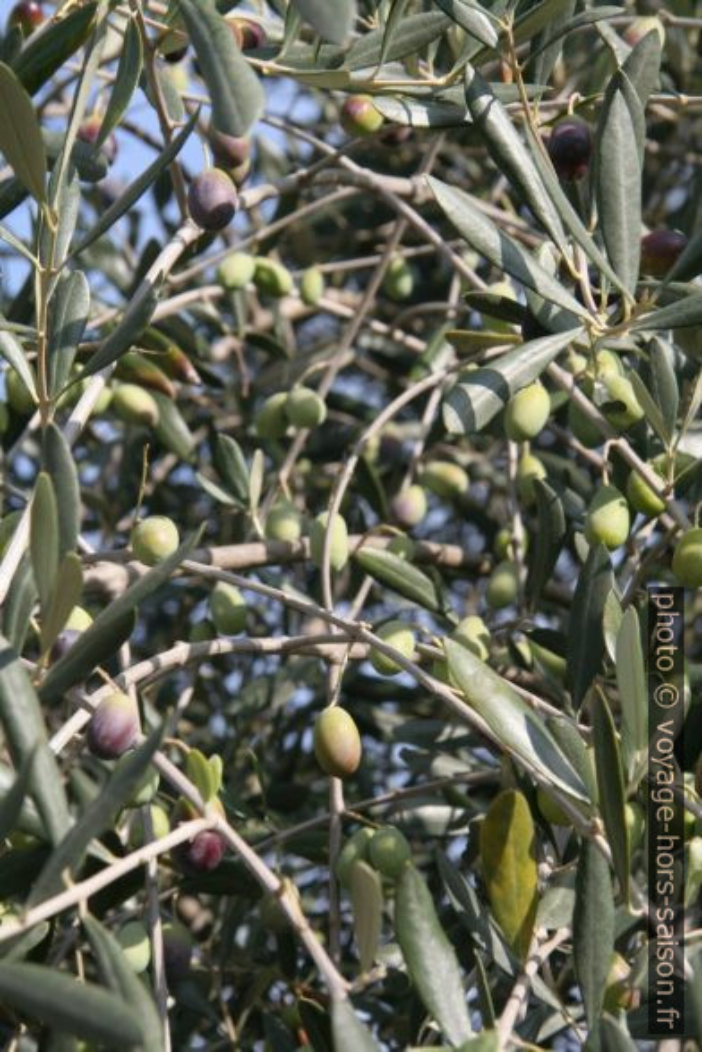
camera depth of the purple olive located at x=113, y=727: 66 cm.
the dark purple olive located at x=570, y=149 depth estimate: 80 cm.
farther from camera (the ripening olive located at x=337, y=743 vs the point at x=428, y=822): The point at x=428, y=822.
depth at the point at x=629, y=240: 73 cm.
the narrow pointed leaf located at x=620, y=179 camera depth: 73 cm.
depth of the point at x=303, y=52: 77 cm.
